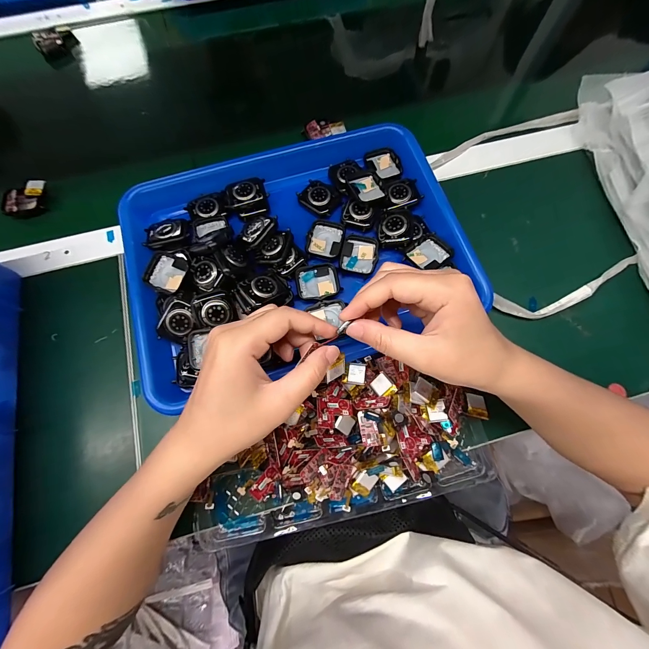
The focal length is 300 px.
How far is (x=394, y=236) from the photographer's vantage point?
1.017 feet

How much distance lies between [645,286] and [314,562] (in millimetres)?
468

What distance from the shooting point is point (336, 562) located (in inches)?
12.80

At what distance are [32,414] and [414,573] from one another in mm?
395

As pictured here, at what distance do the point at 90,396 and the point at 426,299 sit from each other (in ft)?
1.299

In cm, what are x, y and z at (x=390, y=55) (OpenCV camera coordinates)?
(14.9, -60.0, 67.3)

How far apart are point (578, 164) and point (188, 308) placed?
0.493 m

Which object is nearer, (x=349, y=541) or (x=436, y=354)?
(x=436, y=354)

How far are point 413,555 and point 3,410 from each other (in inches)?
15.62

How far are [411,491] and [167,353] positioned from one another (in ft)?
0.831

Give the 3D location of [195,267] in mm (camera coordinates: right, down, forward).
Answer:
(-122, -54, 285)

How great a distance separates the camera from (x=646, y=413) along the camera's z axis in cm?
23.7

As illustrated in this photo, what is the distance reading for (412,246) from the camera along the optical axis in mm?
309

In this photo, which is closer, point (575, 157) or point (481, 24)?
point (575, 157)

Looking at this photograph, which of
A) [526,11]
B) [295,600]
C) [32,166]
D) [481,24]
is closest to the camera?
[295,600]

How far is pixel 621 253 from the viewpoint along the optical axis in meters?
0.339

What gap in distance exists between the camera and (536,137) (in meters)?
0.399

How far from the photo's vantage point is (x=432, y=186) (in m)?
0.322

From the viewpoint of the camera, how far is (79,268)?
37.5cm

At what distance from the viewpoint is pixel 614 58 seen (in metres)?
0.867

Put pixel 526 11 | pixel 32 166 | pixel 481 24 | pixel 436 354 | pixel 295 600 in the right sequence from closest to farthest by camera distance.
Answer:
pixel 436 354
pixel 295 600
pixel 481 24
pixel 526 11
pixel 32 166

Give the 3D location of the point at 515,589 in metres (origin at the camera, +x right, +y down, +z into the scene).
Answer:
(0.134, 0.186, 0.212)

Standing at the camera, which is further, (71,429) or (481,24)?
(481,24)
